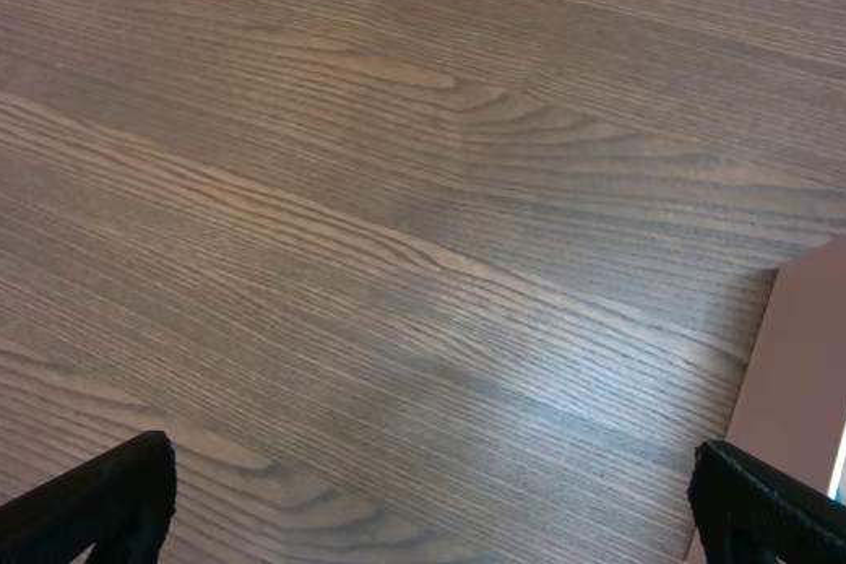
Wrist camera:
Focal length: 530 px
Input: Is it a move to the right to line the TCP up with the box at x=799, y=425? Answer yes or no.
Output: Yes.
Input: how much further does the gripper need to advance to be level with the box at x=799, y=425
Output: About 11.0 cm.
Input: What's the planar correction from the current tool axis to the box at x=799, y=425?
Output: Right by 16.2 cm / down by 9.2 cm.
